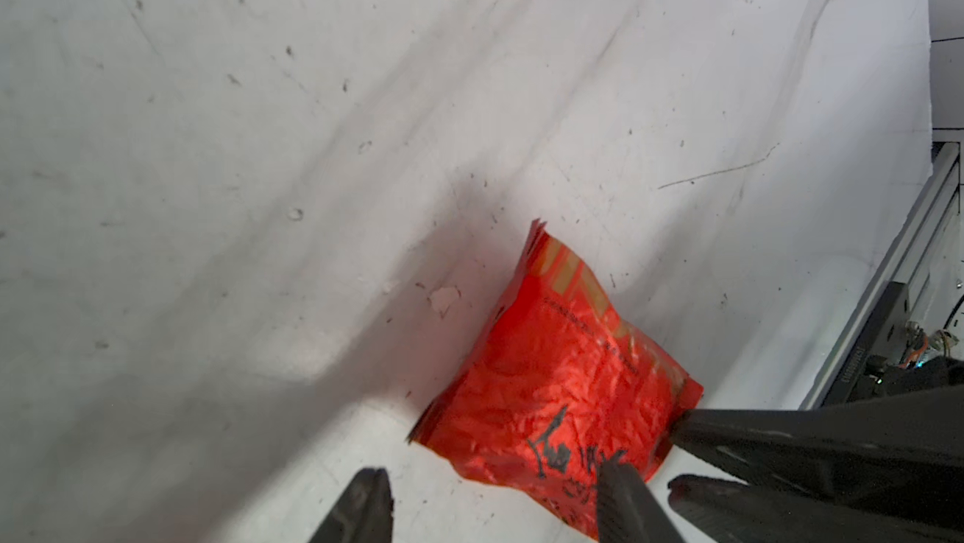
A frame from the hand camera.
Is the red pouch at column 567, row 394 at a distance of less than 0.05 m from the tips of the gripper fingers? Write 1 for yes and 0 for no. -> 1
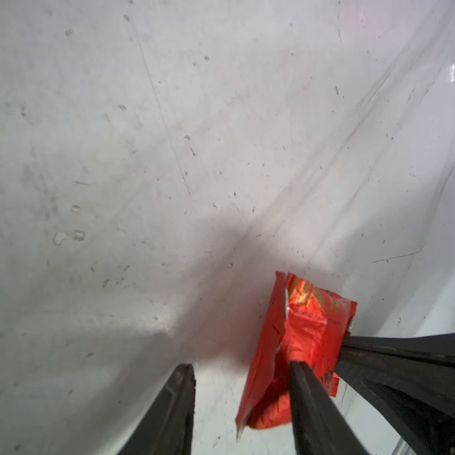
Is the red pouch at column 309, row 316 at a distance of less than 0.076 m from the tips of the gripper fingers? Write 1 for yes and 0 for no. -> 1
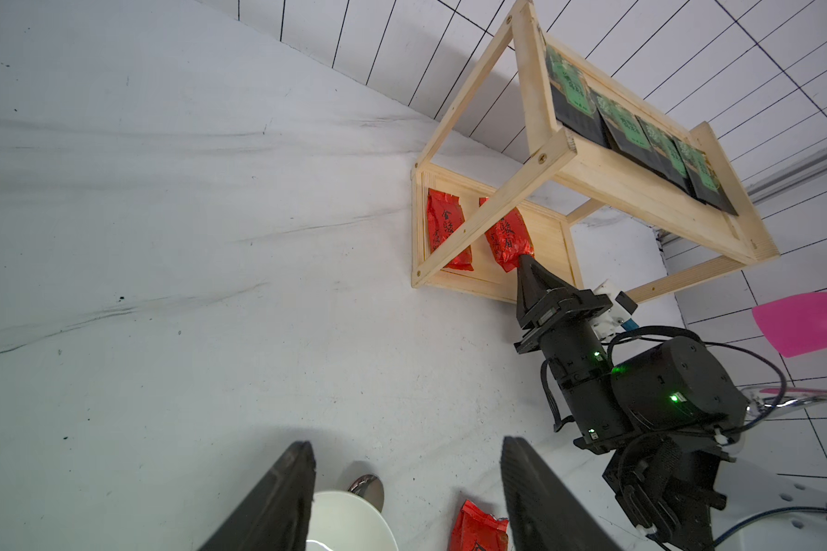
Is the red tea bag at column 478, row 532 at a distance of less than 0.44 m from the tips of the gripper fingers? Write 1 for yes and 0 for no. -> 1
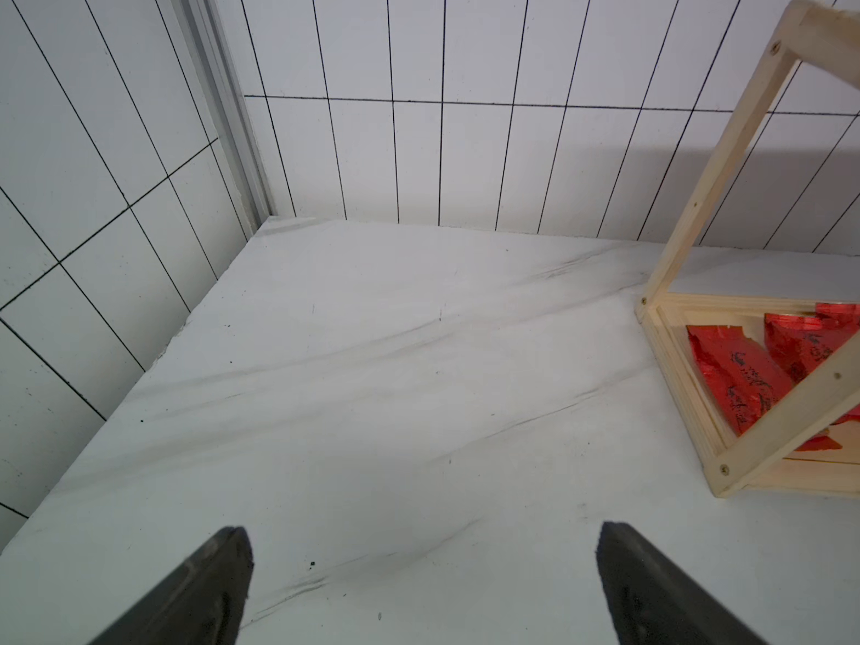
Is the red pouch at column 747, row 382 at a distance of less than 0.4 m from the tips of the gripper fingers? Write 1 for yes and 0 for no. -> 1
